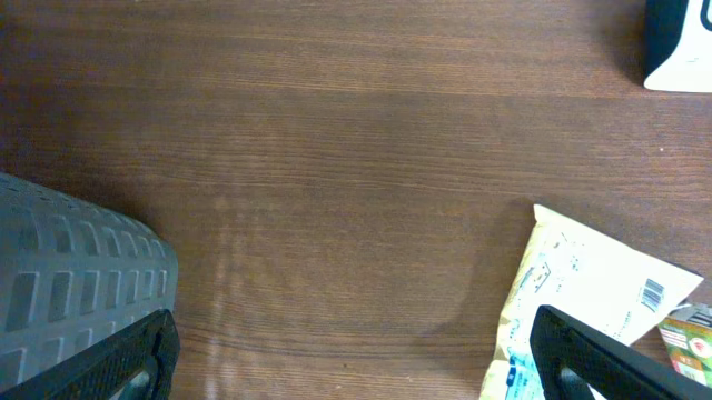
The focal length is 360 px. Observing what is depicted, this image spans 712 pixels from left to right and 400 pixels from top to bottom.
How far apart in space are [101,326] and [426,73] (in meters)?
0.36

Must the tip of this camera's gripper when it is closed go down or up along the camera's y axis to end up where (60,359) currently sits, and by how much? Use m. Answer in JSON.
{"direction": "down", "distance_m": 0.054}

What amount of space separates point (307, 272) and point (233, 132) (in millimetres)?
168

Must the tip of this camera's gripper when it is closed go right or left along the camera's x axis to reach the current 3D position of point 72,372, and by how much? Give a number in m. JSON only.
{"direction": "left", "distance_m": 0.050}

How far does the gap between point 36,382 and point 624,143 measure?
460 mm

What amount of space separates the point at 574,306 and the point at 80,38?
574mm

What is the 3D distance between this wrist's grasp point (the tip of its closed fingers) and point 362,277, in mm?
261

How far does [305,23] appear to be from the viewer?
1.322ft

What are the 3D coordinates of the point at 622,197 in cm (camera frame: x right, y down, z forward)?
(26.6, -0.4, 35.9)

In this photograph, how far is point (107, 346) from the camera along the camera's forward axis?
0.07m

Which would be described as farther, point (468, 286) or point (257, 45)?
point (257, 45)

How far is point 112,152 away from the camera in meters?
0.38

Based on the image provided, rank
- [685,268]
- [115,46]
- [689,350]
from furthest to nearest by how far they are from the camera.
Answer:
1. [115,46]
2. [685,268]
3. [689,350]

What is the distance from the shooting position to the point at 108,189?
1.231 feet

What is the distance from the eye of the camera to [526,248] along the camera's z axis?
0.35 meters

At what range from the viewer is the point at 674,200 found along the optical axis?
1.172ft

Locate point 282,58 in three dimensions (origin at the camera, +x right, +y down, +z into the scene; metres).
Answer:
(-0.083, -0.157, 0.396)

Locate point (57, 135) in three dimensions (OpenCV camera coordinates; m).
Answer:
(-0.325, -0.071, 0.387)

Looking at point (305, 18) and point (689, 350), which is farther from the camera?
point (305, 18)

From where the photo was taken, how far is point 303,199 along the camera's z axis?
14.50 inches

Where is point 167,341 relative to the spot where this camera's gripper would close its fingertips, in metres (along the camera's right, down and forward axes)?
(-0.048, 0.003, -0.003)

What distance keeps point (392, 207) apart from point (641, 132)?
10.65 inches

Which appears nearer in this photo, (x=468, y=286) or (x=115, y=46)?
(x=468, y=286)

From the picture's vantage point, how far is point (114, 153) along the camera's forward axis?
38.2 centimetres

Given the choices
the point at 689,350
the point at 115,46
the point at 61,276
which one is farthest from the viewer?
the point at 115,46

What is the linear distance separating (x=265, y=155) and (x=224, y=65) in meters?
0.12

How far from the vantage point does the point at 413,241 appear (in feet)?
1.17
